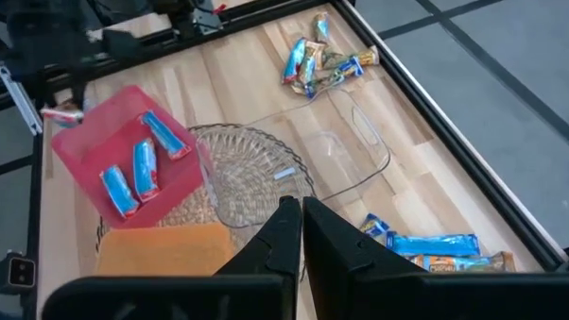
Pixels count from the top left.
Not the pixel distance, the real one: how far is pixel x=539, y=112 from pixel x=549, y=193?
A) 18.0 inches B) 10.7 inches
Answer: A
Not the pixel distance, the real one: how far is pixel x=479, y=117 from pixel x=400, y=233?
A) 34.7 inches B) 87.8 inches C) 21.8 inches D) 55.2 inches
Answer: D
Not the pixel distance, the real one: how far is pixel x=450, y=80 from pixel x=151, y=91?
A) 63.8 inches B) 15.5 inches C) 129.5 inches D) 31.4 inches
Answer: A
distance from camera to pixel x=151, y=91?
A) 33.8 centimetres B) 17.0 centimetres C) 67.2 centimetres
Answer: C
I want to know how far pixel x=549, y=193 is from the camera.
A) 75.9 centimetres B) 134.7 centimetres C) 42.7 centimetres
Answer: B
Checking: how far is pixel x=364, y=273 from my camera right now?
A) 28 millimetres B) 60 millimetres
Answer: B
